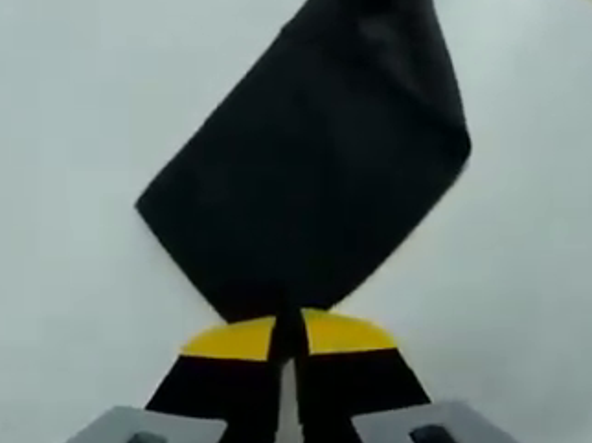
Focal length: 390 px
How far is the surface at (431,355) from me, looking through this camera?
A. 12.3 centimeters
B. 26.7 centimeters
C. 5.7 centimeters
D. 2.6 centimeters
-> A. 12.3 centimeters
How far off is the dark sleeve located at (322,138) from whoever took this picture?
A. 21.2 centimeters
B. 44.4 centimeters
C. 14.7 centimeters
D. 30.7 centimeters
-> C. 14.7 centimeters
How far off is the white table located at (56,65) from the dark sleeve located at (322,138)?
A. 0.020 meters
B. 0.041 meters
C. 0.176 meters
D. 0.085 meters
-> C. 0.176 meters
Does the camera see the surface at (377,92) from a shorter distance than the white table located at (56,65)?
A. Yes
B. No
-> A. Yes
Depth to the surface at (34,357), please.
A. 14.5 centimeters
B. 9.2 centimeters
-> A. 14.5 centimeters
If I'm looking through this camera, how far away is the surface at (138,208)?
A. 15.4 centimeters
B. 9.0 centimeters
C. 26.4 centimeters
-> A. 15.4 centimeters
